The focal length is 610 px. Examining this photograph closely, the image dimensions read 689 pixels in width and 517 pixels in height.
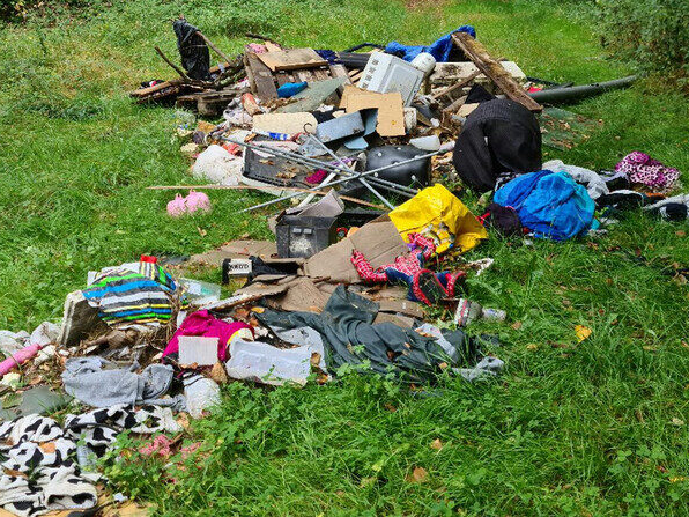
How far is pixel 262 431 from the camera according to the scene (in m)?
3.19

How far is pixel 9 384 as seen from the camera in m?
3.60

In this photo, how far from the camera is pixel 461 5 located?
55.7ft

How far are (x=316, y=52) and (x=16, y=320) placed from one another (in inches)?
271

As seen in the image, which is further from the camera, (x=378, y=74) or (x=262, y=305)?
(x=378, y=74)

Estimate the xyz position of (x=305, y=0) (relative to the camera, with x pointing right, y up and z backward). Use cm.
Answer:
(-99, 656, -1548)

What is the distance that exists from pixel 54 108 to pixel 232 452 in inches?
279

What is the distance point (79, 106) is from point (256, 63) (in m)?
2.63

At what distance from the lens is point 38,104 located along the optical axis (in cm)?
838

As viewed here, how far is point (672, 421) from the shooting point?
10.8 feet

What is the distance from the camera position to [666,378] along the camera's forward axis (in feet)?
11.6

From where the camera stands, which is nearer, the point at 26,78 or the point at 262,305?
the point at 262,305

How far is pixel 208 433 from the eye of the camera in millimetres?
3162

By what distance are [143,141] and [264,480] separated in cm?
541

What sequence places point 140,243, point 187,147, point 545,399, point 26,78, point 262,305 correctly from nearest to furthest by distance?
1. point 545,399
2. point 262,305
3. point 140,243
4. point 187,147
5. point 26,78

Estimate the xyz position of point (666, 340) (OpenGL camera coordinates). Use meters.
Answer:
(1.98, -0.51, -3.90)

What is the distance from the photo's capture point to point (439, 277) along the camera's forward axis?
14.4ft

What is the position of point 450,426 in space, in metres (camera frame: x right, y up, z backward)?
(0.56, -0.89, -3.29)

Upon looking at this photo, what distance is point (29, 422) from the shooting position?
3188 millimetres

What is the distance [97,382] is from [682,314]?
3.73m

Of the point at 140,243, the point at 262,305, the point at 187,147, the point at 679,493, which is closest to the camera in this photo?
the point at 679,493

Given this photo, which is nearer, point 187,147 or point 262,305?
point 262,305

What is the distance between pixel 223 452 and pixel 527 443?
5.10 feet
